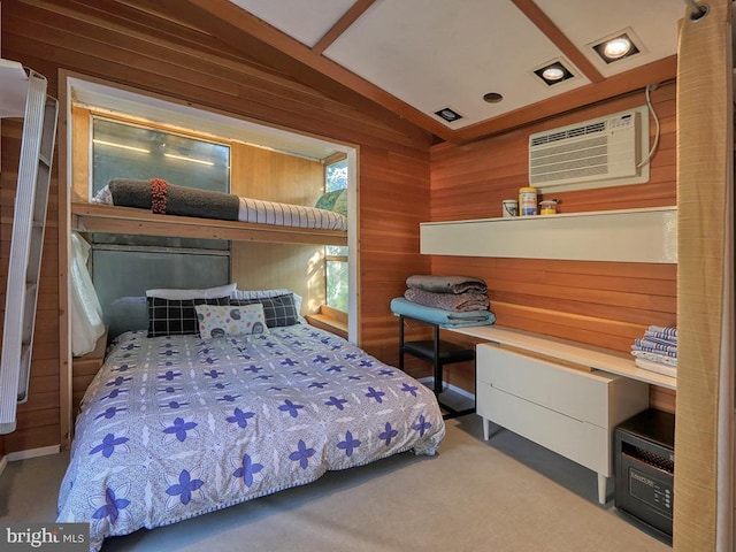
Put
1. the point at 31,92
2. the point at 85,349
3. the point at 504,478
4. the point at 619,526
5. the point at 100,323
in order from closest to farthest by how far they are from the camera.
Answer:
the point at 31,92 → the point at 619,526 → the point at 504,478 → the point at 85,349 → the point at 100,323

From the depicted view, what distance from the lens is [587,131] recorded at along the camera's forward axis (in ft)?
6.95

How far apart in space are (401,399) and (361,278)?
4.16 ft

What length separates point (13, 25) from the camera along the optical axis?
1.96 meters

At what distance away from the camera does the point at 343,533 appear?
155cm

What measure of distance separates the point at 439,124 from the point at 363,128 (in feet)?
2.10

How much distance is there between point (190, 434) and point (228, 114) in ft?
6.51

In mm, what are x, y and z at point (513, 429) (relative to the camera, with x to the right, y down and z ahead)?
(832, 878, 2135)

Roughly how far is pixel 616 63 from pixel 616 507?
2.05 meters

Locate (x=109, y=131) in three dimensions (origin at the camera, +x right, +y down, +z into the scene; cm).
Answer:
(-220, -123, 317)

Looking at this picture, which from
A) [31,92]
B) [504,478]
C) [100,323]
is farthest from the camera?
[100,323]

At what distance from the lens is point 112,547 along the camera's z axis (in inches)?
57.0

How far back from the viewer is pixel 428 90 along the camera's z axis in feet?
7.54

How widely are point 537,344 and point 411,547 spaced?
126 cm

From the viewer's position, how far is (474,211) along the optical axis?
2967 mm

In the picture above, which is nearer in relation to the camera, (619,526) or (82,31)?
(619,526)

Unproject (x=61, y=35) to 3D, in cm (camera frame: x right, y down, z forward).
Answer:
(-167, -132, 204)

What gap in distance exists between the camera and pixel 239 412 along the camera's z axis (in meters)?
1.69

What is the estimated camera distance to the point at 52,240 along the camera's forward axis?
80.4 inches

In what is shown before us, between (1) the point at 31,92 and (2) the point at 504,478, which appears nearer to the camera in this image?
(1) the point at 31,92

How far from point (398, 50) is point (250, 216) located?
1.47 m

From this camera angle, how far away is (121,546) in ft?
4.78

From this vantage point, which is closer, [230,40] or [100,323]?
[230,40]
